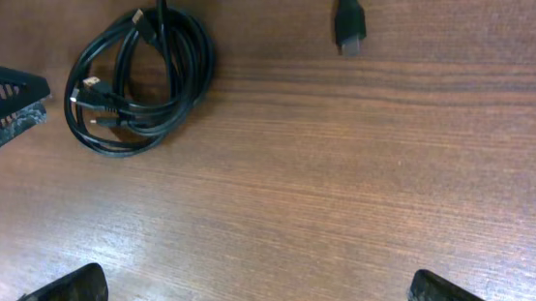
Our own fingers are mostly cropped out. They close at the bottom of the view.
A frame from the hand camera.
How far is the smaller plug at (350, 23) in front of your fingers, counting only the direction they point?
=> about 0.174 m
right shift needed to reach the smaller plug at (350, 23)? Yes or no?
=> yes
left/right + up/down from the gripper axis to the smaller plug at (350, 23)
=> right 0.063 m, then up 0.075 m
